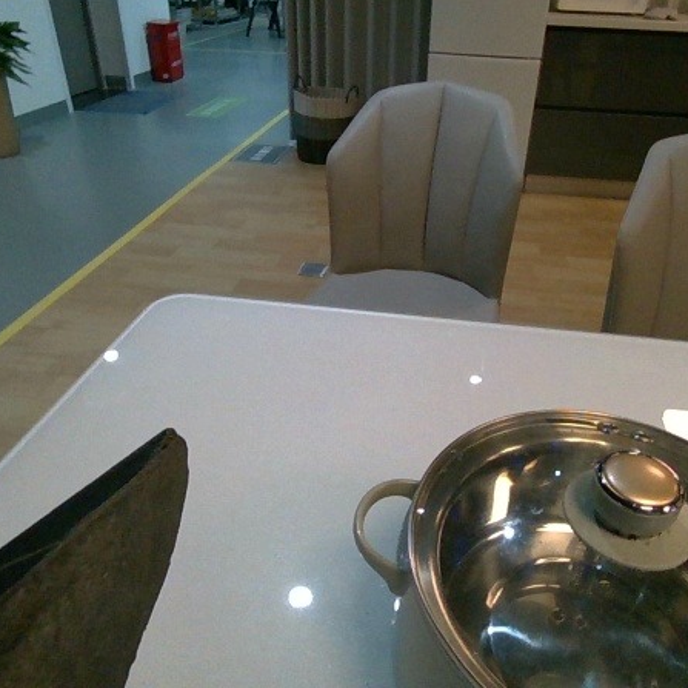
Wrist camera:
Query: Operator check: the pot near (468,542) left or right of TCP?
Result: right
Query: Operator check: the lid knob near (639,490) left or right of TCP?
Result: right
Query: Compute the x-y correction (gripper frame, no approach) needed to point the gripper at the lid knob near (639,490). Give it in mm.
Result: 131 mm to the right; 174 mm down
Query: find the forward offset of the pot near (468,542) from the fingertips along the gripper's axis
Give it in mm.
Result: 210 mm
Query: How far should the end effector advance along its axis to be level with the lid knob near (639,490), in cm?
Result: 16.7 cm
